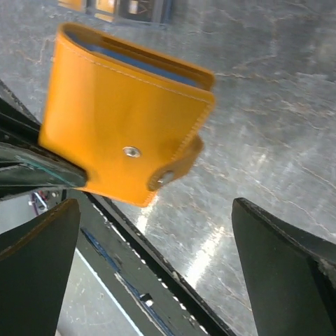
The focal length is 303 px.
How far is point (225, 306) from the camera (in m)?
0.312
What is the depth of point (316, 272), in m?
0.072
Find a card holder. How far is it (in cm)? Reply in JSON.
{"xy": [121, 119], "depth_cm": 14.9}
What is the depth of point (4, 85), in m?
0.600
